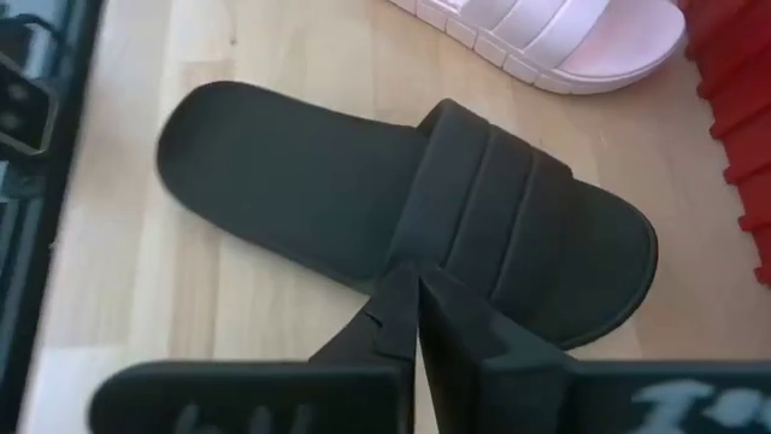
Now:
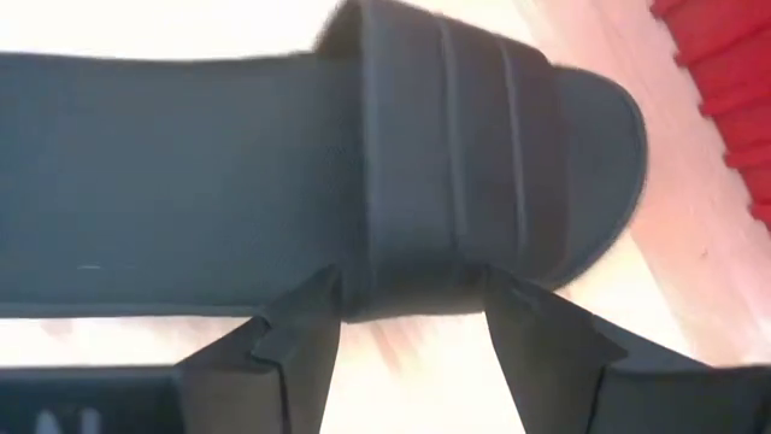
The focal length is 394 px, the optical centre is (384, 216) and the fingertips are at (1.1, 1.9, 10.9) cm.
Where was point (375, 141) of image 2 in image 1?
[418, 183]
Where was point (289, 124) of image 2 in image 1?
[383, 167]
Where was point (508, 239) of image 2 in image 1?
[489, 279]
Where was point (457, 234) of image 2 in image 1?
[449, 258]
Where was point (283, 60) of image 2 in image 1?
[392, 127]
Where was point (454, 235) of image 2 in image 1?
[446, 258]
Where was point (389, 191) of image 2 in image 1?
[415, 214]
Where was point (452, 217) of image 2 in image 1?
[450, 246]
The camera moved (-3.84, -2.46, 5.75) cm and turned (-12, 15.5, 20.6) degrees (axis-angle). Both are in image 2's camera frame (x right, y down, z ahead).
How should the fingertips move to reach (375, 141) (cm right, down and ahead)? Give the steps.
Match in image 1: (418, 183)
Lens distortion: small
With the camera's turn undone = (418, 183) rotated by (12, -15.5, -20.6) degrees = (281, 106)
Disparity in x = 281 − 375 = -94 px
Pixels from centre = 281 − 384 = -103 px
Depth = (focal length × move right − pixels from centre × move ahead) ÷ disparity = (394 × (-3.84) − (-103) × 5.75) ÷ (-94) = (-1512.96 − (-592.25)) ÷ (-94) = -920.71 ÷ (-94) = 9.8 cm
Right of the camera = (x − centre x) × depth ÷ focal length = (375 − 384) × 9.8 ÷ 394 = -0.2 cm
Down from the camera = (y − centre y) × depth ÷ focal length = (141 − 216) × 9.8 ÷ 394 = -1.9 cm
From the fingertips = (right, down, depth) − fingertips = (-0.2, -1.9, 9.8) − (1.1, 1.9, 10.9) = (-1.3, -3.8, -1.1) cm
Between the fingers? no
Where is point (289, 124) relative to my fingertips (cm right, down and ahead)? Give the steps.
Match in image 1: (383, 167)
Lens distortion: small
With the camera's turn undone = (383, 167) rotated by (12, -15.5, -20.6) degrees = (238, 101)
Disparity in x = 238 − 289 = -51 px
Pixels from centre = 238 − 384 = -146 px
Depth = (focal length × move right − pixels from centre × move ahead) ÷ disparity = (394 × (-3.84) − (-146) × 5.75) ÷ (-51) = (-1512.96 − (-839.5)) ÷ (-51) = -673.46 ÷ (-51) = 13.2 cm
Right of the camera = (x − centre x) × depth ÷ focal length = (289 − 384) × 13.2 ÷ 394 = -3.2 cm
Down from the camera = (y − centre y) × depth ÷ focal length = (124 − 216) × 13.2 ÷ 394 = -3.1 cm
From the fingertips = (right, down, depth) − fingertips = (-3.2, -3.1, 13.2) − (1.1, 1.9, 10.9) = (-4.3, -5.0, 2.3) cm
Between the fingers? no
